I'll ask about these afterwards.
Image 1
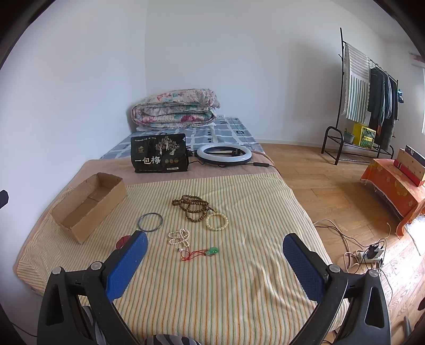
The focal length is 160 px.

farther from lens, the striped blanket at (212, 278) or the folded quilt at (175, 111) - The folded quilt.
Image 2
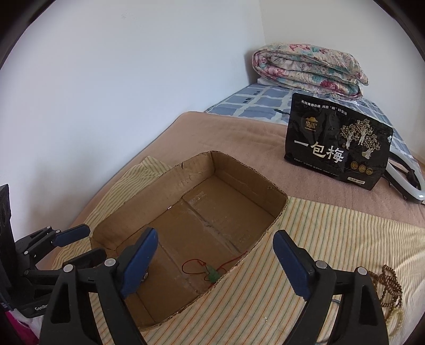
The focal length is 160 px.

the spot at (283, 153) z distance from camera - 35.6 cm.
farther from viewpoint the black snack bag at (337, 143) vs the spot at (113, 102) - The spot at (113, 102).
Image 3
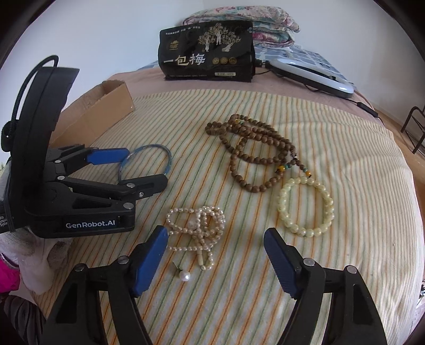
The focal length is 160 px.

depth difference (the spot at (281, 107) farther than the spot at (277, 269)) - 13.9 cm.
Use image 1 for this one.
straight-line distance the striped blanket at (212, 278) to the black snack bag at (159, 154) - 49.6 cm.
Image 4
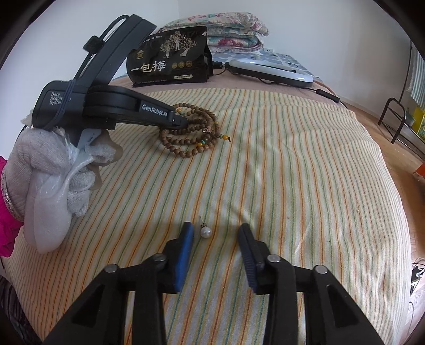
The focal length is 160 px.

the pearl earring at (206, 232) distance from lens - 11.9 cm.
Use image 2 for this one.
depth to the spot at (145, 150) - 44.6 cm.
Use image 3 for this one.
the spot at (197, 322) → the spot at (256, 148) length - 17.7 cm.
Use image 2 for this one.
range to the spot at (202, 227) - 25.0 cm.
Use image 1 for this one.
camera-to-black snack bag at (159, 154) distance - 61.3 cm.
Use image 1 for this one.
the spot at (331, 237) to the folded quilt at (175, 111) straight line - 142.2 cm.
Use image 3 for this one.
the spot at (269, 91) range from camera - 26.9 cm.
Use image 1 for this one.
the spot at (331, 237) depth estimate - 70.7 cm.
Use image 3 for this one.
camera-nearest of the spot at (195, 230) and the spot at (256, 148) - The spot at (195, 230).
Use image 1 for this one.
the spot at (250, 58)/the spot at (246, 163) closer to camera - The spot at (246, 163).
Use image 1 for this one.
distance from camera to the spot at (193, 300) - 24.5 cm.
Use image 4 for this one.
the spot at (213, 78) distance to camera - 34.9 cm.
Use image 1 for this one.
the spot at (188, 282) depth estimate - 27.7 cm.
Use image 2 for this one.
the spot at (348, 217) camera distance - 21.2 cm.
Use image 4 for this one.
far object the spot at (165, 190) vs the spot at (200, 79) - The spot at (200, 79).
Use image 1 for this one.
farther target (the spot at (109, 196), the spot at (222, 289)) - The spot at (109, 196).
